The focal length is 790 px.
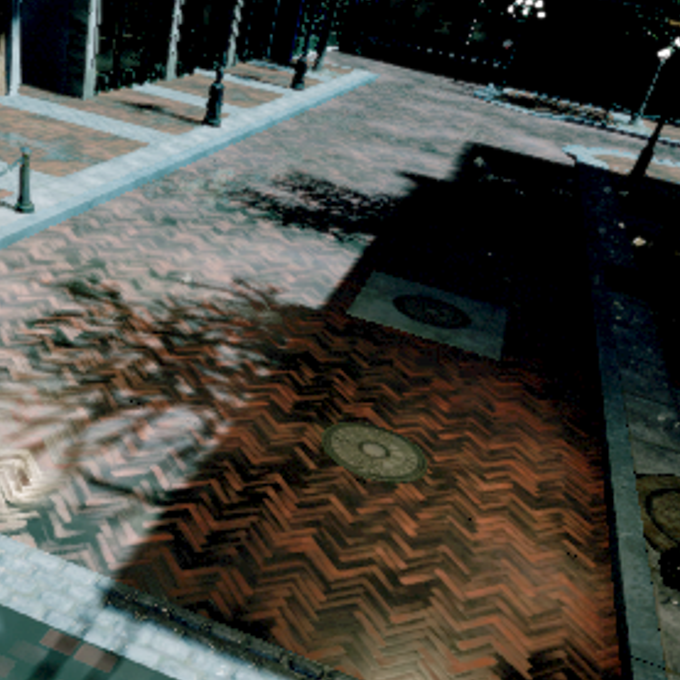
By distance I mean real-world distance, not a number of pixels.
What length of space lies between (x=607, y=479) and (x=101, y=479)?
5.03 m

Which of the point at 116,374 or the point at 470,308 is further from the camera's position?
the point at 470,308

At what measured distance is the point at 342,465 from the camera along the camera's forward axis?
7385 millimetres

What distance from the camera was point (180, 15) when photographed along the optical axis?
76.7 ft

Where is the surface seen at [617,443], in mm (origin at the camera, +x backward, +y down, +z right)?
(-8955, 1165, 2854)

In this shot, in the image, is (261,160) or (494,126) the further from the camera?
(494,126)

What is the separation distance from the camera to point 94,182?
13.2 metres

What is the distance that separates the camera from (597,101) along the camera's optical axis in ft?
132

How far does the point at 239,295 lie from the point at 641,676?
22.1 ft

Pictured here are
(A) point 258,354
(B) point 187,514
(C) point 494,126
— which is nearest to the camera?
(B) point 187,514

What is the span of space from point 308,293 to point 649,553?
18.9ft

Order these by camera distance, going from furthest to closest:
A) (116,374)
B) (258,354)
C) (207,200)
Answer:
1. (207,200)
2. (258,354)
3. (116,374)

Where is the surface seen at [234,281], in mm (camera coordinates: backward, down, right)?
(-11064, -768, -1502)

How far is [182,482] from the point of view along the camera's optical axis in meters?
6.47

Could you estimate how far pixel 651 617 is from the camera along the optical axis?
6260 millimetres

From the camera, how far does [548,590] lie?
648 centimetres

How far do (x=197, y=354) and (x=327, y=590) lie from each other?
378 centimetres

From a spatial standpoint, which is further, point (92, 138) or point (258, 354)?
point (92, 138)

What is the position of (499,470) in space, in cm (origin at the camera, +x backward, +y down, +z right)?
(-810, 133, 153)

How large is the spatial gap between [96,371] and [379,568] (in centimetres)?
359

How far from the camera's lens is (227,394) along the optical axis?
8092 millimetres

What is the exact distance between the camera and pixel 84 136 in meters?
16.0

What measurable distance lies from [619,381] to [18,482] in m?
7.58
